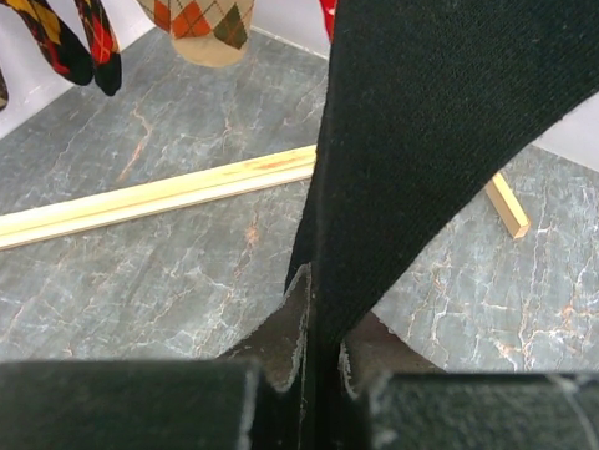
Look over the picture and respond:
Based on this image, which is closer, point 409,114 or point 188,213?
point 409,114

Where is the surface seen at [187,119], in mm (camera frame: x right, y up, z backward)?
(-135, 128, -595)

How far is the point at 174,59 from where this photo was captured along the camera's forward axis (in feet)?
2.166

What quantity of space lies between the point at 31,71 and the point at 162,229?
283mm

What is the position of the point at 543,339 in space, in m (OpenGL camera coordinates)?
(0.216, -0.101, -0.418)

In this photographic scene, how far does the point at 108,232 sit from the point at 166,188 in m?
0.081

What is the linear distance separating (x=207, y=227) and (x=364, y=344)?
0.435m

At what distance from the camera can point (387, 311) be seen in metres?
0.444

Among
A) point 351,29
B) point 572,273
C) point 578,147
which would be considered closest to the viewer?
point 351,29

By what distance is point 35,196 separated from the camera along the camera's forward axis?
0.545m

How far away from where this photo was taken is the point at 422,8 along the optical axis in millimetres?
88

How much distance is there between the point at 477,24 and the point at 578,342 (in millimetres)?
420

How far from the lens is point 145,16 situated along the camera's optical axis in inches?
27.29

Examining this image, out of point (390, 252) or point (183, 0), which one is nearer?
point (390, 252)

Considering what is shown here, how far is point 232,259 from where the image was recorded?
484mm

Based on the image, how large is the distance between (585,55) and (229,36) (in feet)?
1.500

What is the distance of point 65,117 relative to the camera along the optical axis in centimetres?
61.0

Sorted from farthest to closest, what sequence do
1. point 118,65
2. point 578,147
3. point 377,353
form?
1. point 578,147
2. point 118,65
3. point 377,353

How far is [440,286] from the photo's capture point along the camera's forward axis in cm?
45.3

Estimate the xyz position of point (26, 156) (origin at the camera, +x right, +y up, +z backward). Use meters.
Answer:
(-0.314, 0.079, -0.577)

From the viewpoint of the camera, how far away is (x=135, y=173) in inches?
21.78

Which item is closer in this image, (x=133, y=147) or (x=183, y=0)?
(x=183, y=0)

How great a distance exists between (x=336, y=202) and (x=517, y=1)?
0.155ft
